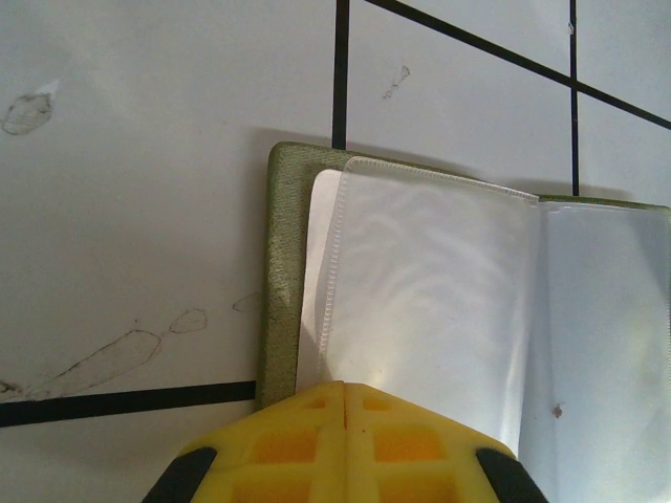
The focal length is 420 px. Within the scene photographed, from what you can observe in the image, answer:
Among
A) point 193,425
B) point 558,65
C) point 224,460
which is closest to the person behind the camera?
point 224,460

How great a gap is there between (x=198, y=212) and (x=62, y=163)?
0.025m

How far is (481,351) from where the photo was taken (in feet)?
0.381

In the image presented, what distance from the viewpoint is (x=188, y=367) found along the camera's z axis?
0.271 ft

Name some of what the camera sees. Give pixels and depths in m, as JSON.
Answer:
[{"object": "card holder", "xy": [281, 272], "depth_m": 0.091}]

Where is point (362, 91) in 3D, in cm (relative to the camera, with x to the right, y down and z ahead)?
(0.7, -4.2, 10.7)

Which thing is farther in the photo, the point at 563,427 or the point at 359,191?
the point at 563,427

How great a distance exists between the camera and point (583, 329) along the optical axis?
0.443 feet

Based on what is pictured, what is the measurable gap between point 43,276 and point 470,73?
12.3 cm

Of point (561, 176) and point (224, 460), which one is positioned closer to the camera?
point (224, 460)

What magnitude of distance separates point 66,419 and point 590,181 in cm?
17.6

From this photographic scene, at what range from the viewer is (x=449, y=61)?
12.2 cm

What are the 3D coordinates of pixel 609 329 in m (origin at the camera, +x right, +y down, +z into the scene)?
(0.095, 0.026, 0.141)

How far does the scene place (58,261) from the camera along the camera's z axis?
7.3 centimetres

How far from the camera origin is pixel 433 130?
0.387ft

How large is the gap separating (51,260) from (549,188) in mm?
145

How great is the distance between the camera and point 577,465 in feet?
0.429

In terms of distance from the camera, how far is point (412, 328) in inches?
4.15
